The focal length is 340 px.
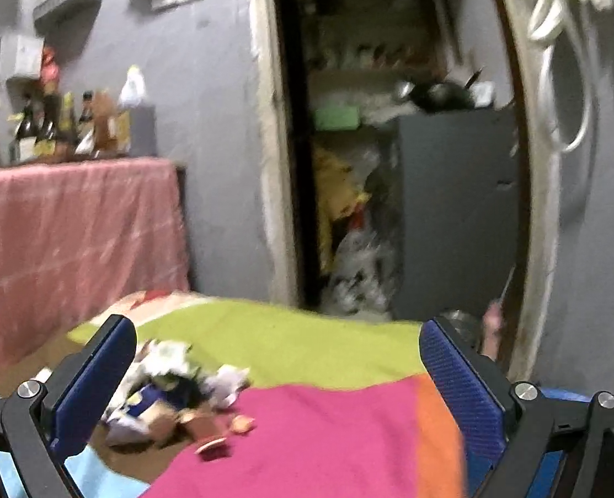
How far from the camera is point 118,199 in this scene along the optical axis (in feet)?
1.79

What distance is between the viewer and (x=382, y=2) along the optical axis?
5.550 feet

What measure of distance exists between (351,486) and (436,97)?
1.36m

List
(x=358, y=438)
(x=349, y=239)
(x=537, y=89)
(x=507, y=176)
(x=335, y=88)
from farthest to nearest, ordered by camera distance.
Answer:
(x=335, y=88), (x=349, y=239), (x=507, y=176), (x=537, y=89), (x=358, y=438)

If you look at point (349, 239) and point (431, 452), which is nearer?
point (431, 452)

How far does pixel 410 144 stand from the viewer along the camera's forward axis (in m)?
1.06

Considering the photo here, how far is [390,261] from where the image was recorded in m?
1.43

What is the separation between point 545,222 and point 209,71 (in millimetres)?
957

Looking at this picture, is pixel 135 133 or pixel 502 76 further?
pixel 502 76

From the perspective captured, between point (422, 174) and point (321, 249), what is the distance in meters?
0.80

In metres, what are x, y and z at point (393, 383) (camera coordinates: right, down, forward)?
(0.077, 0.118, 0.274)

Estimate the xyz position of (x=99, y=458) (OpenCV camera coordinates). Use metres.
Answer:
(-0.149, 0.165, 0.184)

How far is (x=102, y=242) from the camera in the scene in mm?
503

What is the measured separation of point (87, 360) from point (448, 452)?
22.7 cm

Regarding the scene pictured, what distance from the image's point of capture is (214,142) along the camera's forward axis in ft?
2.60

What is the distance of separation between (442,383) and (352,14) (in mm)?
2244

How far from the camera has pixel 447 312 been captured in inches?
46.01

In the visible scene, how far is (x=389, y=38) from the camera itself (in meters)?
1.76

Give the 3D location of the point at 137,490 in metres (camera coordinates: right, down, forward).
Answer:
(-0.108, 0.170, 0.166)

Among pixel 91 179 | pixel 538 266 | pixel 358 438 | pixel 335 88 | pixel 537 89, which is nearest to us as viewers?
pixel 358 438

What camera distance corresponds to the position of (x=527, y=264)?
31.91 inches

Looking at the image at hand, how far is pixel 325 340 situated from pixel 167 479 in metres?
0.23

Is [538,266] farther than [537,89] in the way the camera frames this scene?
Yes
